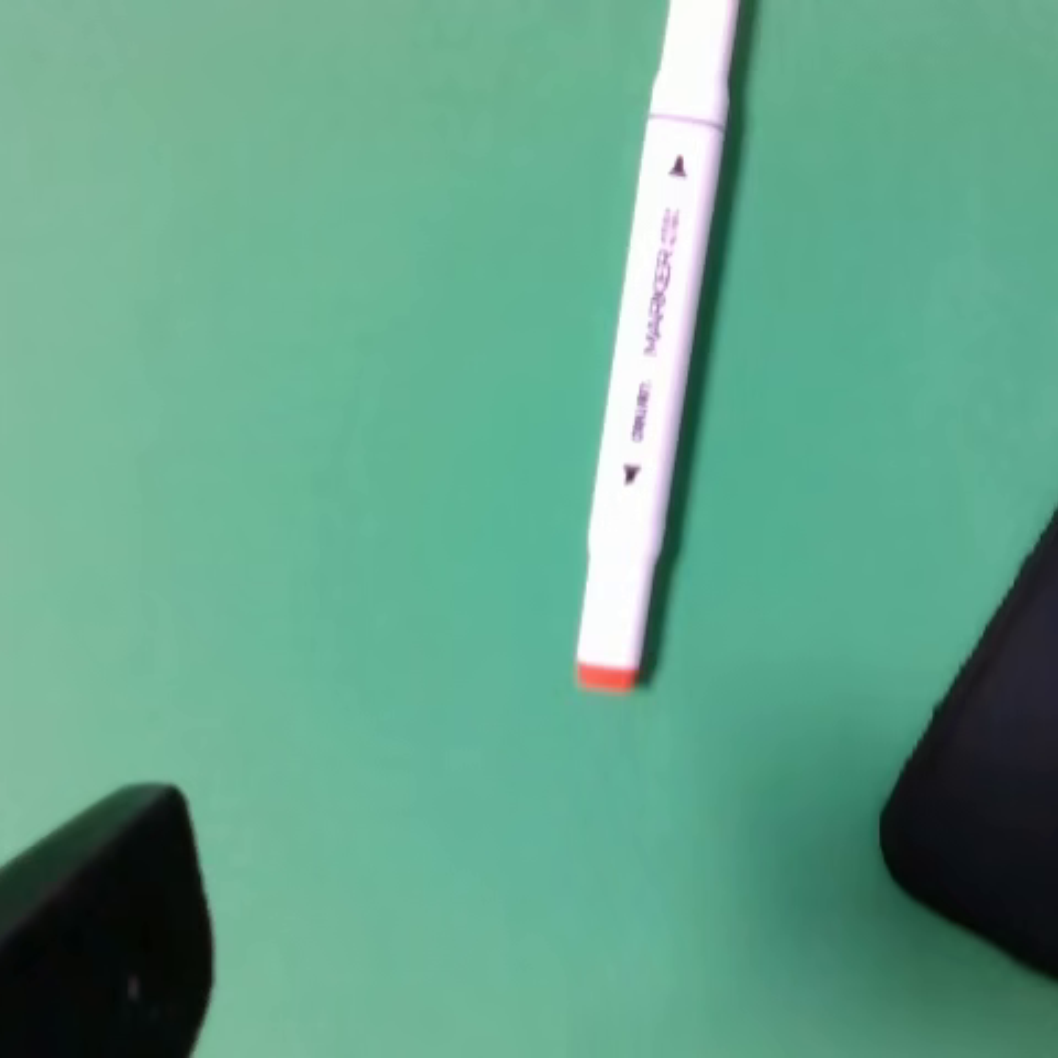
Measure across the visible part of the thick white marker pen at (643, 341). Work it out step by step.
Real size: about 1.6 cm
Edges: (615, 337), (690, 348)
Size in pixels = sqrt((690 - 615)^2 + (348 - 337)^2) = 76 px
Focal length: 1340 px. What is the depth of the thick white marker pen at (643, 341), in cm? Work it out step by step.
Depth = focal length * real size / size in pixels = 1340 * 1.6 / 76 = 28.2 cm
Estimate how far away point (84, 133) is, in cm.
29.1
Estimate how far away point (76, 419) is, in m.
0.296
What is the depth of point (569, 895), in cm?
29.9
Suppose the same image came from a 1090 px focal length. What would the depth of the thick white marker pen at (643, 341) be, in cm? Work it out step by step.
Depth = focal length * real size / size in pixels = 1090 * 1.6 / 76 = 22.9 cm
